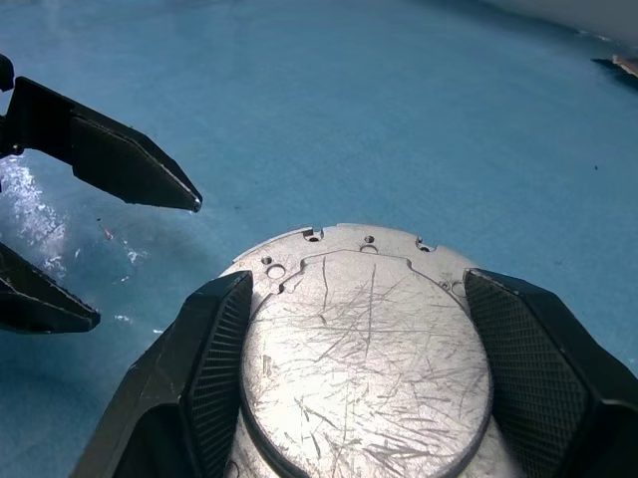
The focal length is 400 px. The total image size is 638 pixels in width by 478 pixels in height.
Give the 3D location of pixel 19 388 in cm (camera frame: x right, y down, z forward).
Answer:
(-9.7, 4.9, 12.7)

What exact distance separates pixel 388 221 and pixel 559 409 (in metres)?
0.133

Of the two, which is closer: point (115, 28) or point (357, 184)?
point (357, 184)

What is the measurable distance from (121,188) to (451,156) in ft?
0.590

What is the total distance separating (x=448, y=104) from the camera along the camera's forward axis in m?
0.288

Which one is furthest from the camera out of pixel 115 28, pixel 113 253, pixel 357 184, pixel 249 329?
pixel 115 28

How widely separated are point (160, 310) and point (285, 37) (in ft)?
1.054

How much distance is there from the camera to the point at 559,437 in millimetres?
64

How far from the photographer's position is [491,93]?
310mm

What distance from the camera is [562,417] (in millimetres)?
64

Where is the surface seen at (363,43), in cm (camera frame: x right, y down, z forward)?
(4.7, -19.1, 38.2)

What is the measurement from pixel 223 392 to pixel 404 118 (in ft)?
0.774

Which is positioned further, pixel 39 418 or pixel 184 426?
pixel 39 418

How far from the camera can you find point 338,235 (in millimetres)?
121

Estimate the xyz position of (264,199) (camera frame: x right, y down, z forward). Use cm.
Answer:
(-2.6, -2.0, 20.0)

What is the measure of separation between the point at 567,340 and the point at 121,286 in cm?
15.2

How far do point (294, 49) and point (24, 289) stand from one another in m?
0.322

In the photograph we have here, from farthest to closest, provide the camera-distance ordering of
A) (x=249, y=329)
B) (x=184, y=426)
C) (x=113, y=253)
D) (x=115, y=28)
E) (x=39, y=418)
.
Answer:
(x=115, y=28) > (x=113, y=253) > (x=39, y=418) > (x=249, y=329) > (x=184, y=426)

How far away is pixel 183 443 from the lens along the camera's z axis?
64mm

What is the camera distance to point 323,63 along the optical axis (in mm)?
333

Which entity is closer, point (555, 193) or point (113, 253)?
point (113, 253)

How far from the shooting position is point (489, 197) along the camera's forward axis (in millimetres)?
210

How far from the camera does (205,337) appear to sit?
0.246 ft
